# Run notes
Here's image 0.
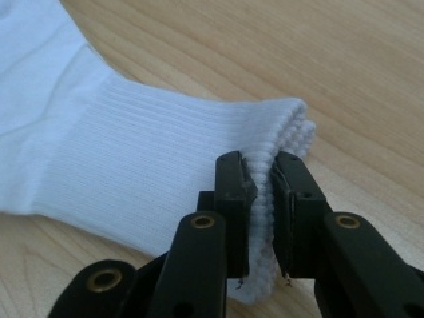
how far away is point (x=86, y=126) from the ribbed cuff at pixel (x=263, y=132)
8.2 cm
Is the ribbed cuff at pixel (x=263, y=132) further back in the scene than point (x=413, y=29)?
no
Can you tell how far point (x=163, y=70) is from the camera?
16.0 cm
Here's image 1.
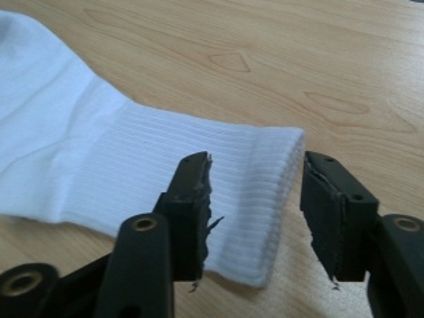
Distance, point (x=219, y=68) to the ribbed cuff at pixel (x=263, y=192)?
10.2 cm
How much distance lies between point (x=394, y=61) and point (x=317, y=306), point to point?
14.8 cm
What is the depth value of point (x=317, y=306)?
11.5 cm
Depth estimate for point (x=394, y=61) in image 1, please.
16.9 cm
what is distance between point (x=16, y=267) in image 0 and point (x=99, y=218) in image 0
5.6 cm
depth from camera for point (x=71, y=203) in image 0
11.2 cm
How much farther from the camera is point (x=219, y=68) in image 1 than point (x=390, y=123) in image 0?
6.3 cm
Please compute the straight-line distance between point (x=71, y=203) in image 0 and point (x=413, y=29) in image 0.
18.2 cm
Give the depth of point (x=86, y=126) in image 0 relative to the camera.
13.4 cm
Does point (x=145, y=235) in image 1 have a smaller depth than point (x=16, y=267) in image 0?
yes
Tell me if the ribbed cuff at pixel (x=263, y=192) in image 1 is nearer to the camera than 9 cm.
no
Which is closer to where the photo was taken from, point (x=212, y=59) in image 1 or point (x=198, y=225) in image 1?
point (x=198, y=225) in image 1
